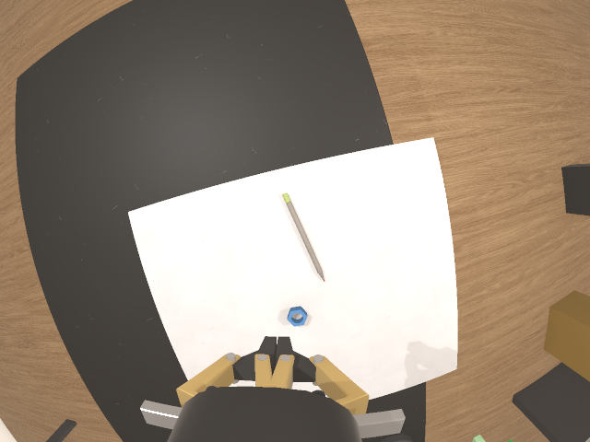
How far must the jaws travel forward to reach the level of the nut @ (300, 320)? Roughly 23.5 centimeters ahead of the tips.
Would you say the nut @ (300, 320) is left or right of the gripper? The answer is right.
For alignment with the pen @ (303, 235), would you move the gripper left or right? Right!
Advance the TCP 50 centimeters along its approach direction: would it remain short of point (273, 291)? Nope.
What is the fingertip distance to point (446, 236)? Close to 34.9 centimeters.
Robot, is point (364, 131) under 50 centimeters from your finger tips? Yep.
